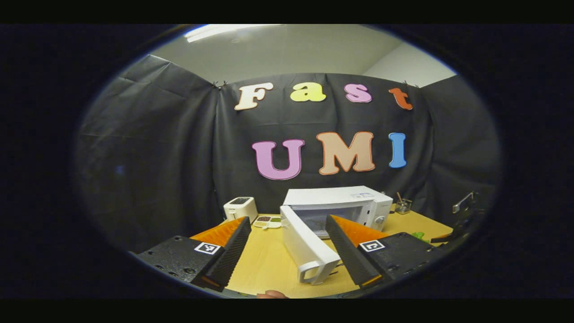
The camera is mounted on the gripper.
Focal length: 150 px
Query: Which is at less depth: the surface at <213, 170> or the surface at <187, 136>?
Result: surface at <187, 136>
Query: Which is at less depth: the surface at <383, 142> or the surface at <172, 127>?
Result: surface at <172, 127>
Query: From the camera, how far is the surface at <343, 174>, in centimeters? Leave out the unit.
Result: 75.5
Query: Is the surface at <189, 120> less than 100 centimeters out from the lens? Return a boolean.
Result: True
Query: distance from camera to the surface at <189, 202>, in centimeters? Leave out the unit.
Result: 64.7
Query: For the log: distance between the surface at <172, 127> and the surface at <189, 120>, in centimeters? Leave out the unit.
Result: 13.1
